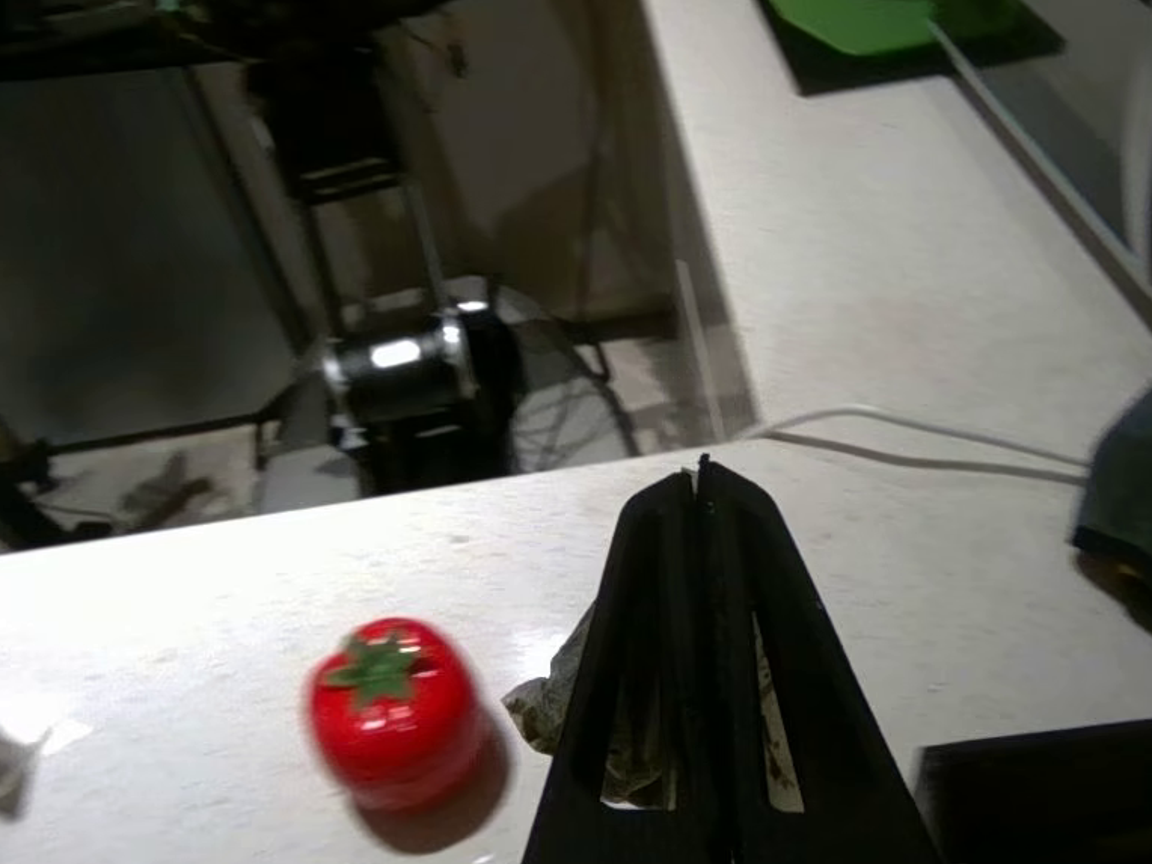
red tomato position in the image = [391, 713]
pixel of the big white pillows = No big white pillows visible.
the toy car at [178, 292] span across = No toy car in view.
